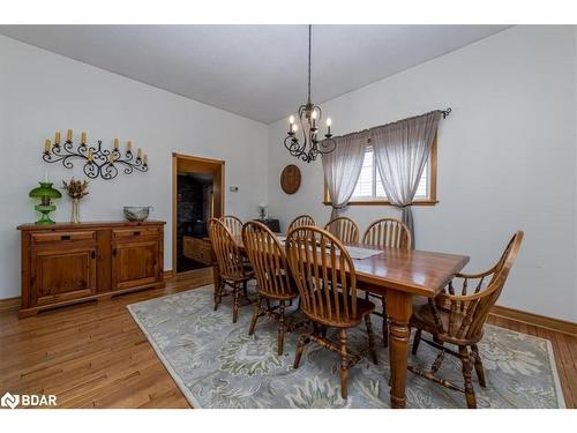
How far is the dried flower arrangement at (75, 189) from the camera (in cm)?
272.9
